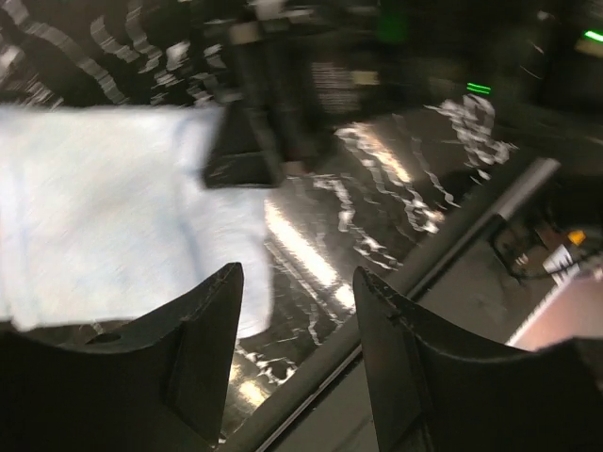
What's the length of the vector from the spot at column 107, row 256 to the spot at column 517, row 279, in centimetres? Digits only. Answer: 41.4
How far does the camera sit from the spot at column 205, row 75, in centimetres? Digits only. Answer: 31.4
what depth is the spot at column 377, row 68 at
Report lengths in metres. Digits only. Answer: 0.191
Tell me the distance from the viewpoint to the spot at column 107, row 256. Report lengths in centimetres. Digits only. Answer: 29.2
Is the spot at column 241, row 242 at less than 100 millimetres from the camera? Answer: No
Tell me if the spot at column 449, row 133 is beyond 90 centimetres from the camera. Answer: No
